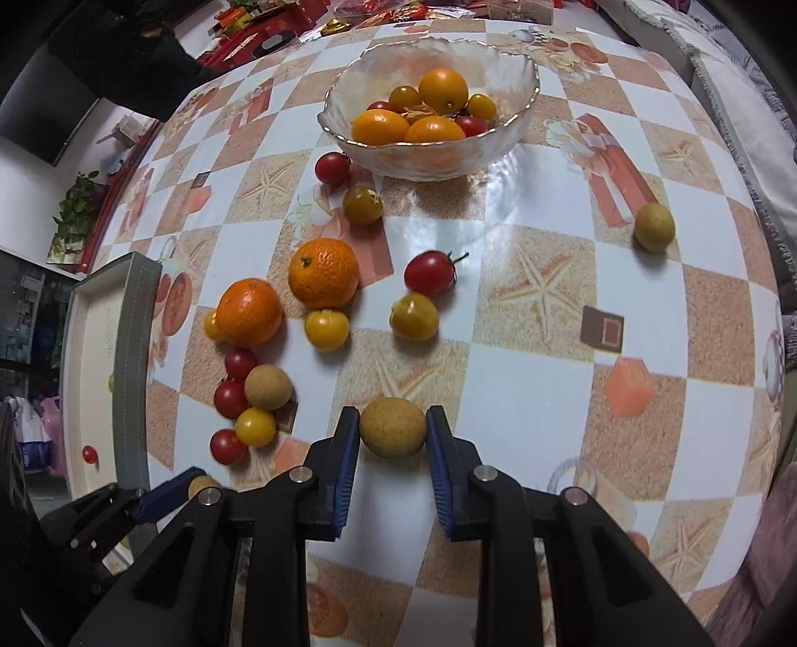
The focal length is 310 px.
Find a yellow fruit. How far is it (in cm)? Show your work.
Pixel: (325, 329)
Opposite edges: (305, 330), (348, 330)
Size in pixels = 348 - 305 = 43 px
True size ≈ 2.1 cm
Depth = focal length × true size / size in pixels = 310 × 2.1 / 43 = 15.1 cm
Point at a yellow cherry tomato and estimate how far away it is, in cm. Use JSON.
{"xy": [479, 106], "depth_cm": 14.6}
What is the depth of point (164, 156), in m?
0.28
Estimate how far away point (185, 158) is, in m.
0.26
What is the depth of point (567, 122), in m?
0.15
